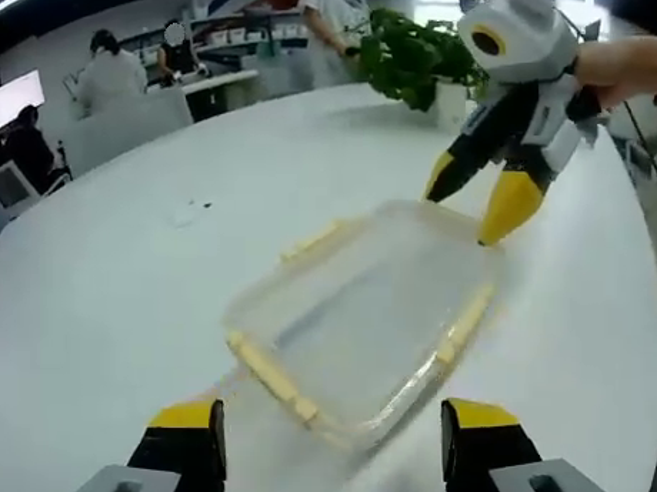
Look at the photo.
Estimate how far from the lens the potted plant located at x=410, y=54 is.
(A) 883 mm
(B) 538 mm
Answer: B
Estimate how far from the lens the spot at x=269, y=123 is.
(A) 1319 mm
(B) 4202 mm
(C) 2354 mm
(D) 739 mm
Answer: D
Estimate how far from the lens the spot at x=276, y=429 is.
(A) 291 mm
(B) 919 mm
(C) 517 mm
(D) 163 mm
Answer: D
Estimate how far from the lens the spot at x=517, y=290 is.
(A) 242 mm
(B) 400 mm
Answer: A
